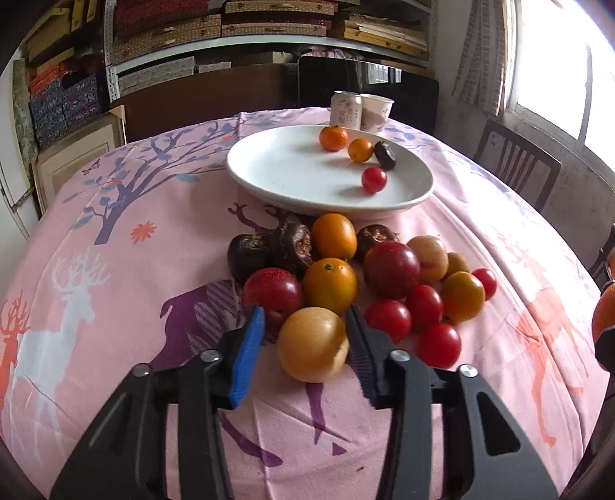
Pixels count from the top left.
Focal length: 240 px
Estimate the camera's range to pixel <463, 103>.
roughly 1.026 m
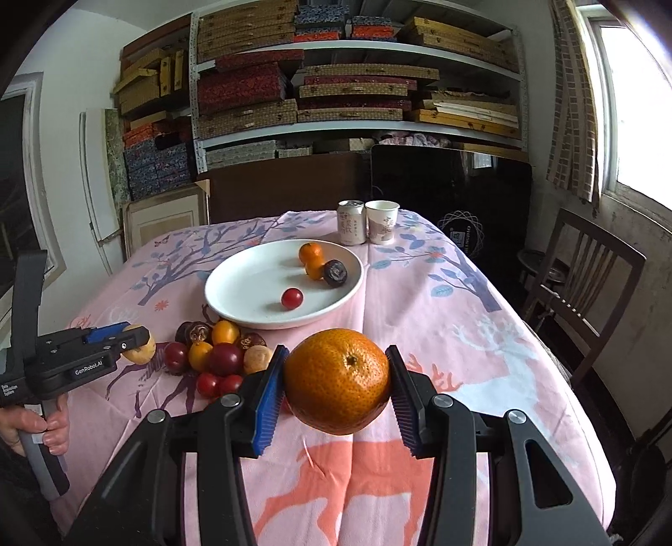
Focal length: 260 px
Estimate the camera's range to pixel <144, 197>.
roughly 1.223 m
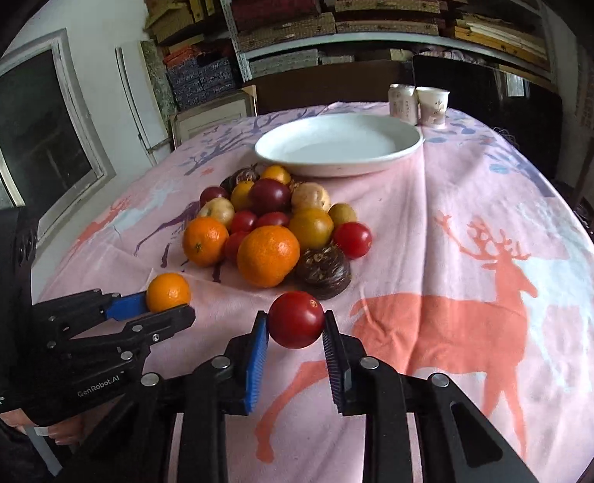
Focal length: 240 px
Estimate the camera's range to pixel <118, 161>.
roughly 1.085 m
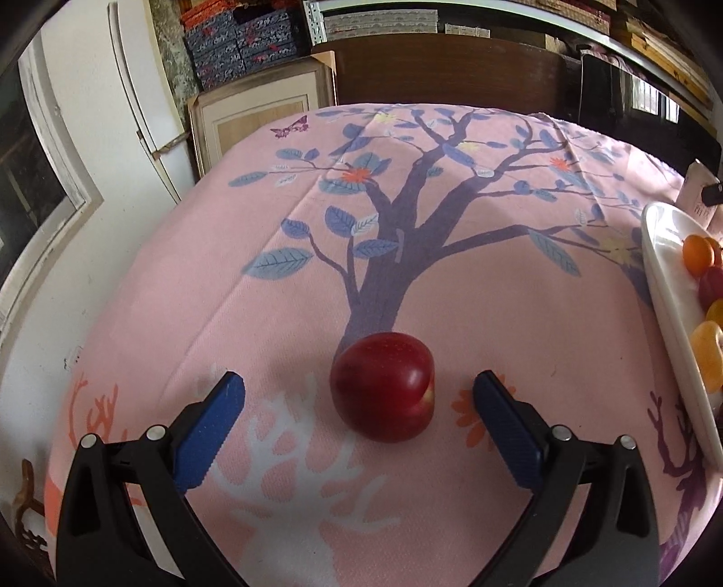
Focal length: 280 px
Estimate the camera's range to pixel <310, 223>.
roughly 0.188 m
